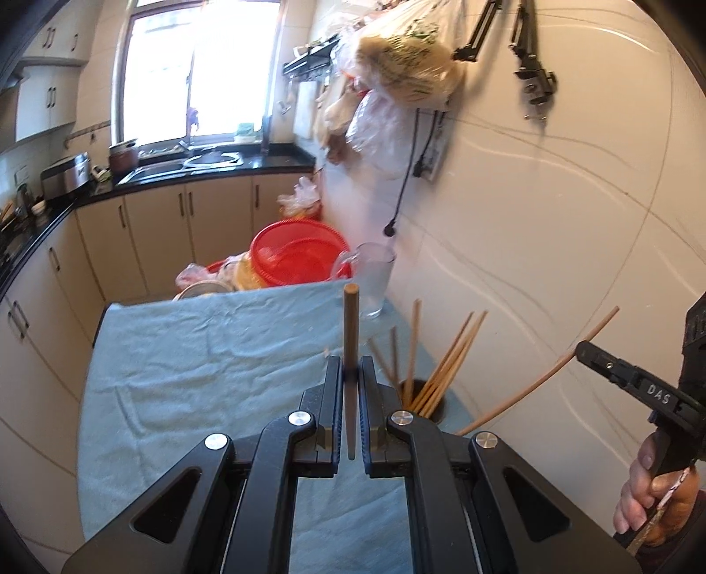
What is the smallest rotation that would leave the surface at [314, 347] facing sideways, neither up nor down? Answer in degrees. 90
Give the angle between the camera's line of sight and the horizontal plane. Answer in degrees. 36
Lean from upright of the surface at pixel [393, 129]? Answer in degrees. 7
